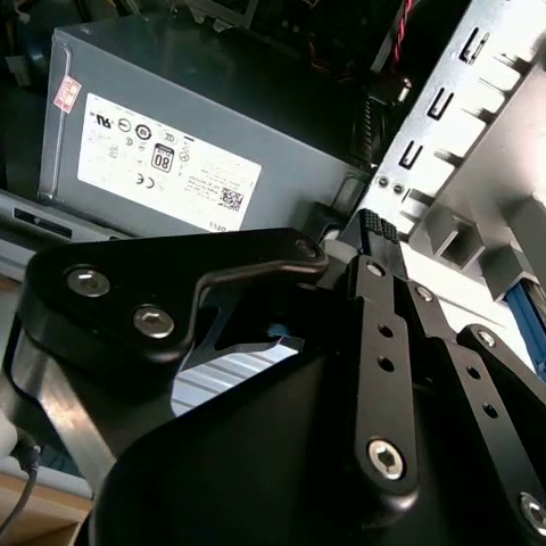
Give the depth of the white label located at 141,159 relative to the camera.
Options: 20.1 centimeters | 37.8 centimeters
20.1 centimeters
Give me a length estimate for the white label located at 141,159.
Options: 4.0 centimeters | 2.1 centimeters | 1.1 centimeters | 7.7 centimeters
7.7 centimeters
